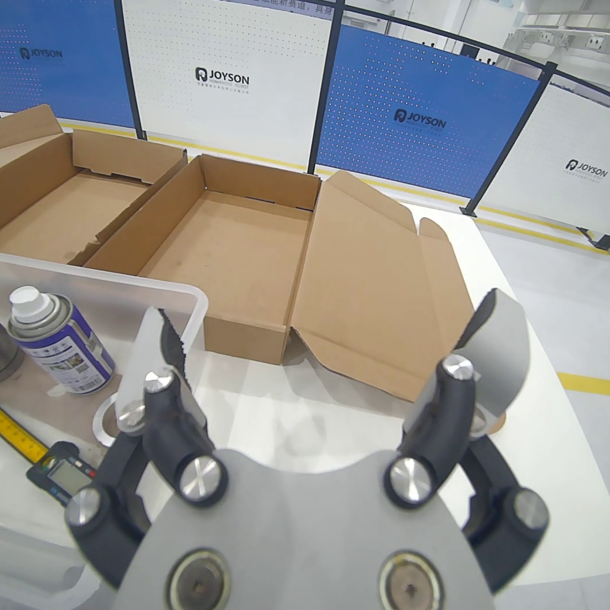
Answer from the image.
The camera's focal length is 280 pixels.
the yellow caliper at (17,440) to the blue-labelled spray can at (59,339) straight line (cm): 10
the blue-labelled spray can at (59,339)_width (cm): 5
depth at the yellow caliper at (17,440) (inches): 8
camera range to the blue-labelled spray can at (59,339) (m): 0.19
